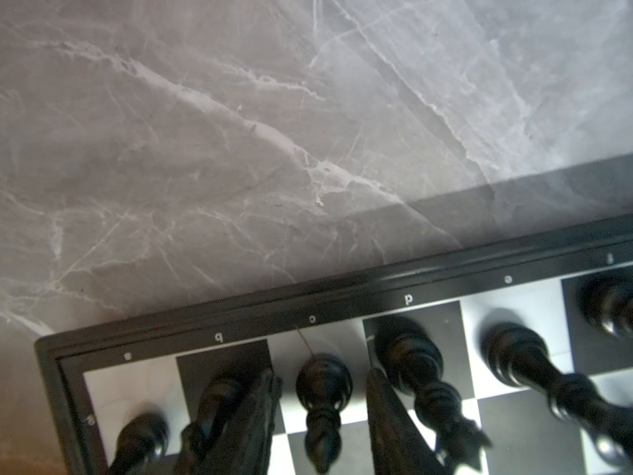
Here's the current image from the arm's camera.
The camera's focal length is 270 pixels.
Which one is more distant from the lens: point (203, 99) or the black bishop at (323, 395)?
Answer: point (203, 99)
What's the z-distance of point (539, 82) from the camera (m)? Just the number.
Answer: 0.106
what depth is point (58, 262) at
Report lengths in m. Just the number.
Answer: 0.123
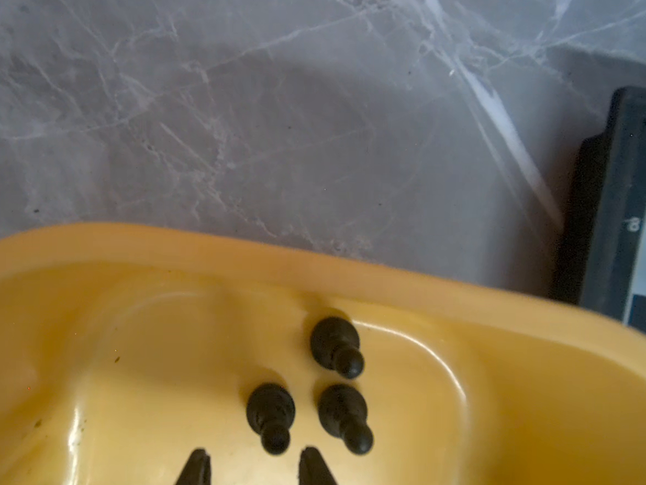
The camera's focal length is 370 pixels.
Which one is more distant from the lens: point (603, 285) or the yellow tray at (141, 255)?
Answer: point (603, 285)
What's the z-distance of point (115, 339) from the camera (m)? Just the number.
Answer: 0.110
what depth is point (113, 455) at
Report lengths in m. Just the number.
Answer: 0.111
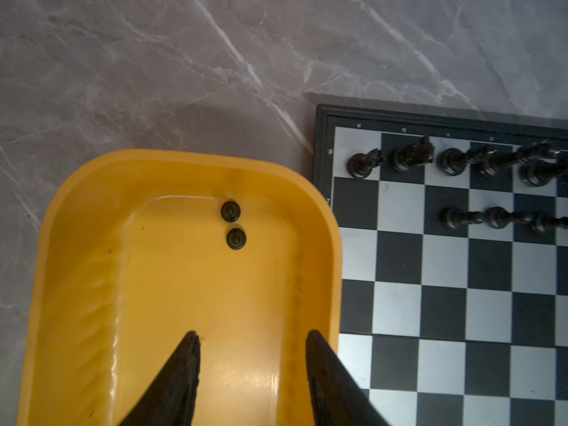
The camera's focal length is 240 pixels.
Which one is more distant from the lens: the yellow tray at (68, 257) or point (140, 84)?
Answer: point (140, 84)
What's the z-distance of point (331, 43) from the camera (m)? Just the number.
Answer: 0.213
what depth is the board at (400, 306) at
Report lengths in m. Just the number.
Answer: 0.192
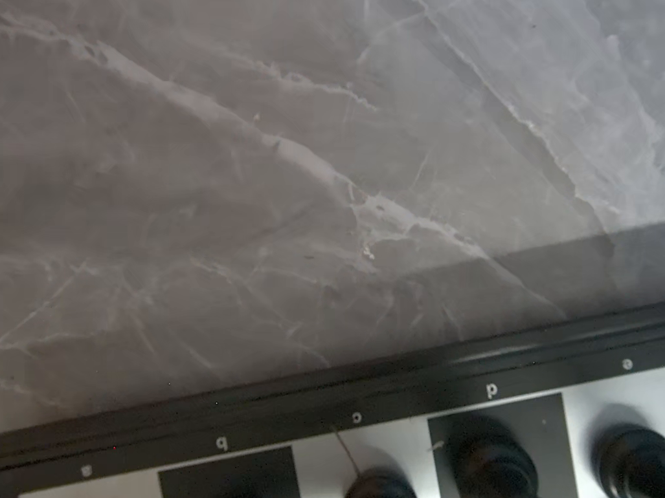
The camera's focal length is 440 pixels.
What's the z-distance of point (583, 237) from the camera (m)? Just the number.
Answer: 0.124
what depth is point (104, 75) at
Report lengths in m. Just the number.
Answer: 0.143
